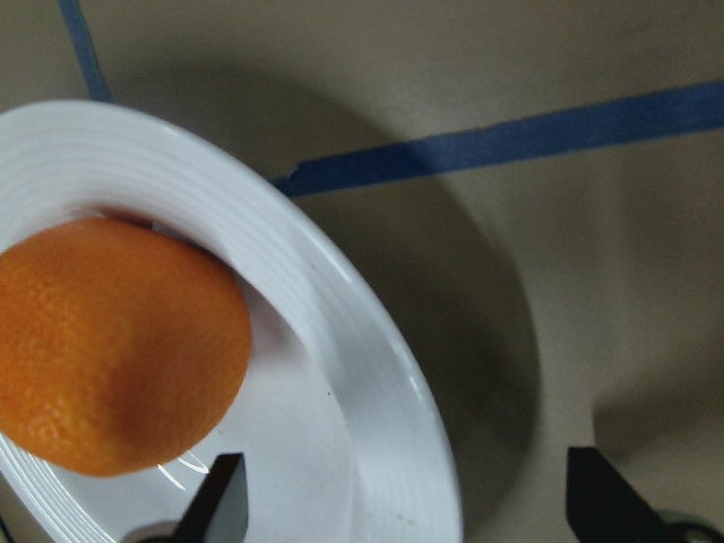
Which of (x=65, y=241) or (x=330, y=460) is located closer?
(x=65, y=241)

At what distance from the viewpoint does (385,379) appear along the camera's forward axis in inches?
5.10

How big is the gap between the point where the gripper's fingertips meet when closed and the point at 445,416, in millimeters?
19

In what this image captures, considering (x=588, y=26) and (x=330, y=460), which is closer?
(x=588, y=26)

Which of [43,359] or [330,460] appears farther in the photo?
[330,460]

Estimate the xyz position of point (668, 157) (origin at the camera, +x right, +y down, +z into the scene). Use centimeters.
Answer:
(6.7, -2.5, 11.5)

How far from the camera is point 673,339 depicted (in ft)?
0.42

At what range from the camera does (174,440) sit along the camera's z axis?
145 millimetres

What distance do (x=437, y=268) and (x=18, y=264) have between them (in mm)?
110

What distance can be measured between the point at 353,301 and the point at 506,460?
0.08 m

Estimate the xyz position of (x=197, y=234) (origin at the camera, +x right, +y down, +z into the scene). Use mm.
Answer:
(-46, -10, 144)

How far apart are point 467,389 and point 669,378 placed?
5.3 cm

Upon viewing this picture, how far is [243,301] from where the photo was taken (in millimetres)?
167

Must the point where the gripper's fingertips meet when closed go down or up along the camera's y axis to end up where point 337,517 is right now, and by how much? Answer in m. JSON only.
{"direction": "down", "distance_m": 0.027}

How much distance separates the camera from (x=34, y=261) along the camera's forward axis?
0.13 meters

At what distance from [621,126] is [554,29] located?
0.085ft

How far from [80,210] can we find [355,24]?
0.10m

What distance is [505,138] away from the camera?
0.420 feet

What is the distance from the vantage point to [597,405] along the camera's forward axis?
0.14 meters

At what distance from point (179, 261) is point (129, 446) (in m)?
0.05

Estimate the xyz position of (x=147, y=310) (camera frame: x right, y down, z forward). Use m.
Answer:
(-0.056, 0.010, 0.135)

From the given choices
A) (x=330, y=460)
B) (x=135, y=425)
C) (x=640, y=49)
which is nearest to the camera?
(x=640, y=49)

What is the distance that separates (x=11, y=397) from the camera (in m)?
0.13

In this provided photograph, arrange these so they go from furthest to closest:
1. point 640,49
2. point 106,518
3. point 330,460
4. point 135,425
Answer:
point 106,518 > point 330,460 > point 135,425 > point 640,49

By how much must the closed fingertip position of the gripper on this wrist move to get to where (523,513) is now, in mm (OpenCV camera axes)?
(39, 20, 8)

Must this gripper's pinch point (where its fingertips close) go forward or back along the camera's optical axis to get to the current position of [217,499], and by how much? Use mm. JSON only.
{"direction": "back", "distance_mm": 40}

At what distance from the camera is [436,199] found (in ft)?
0.46
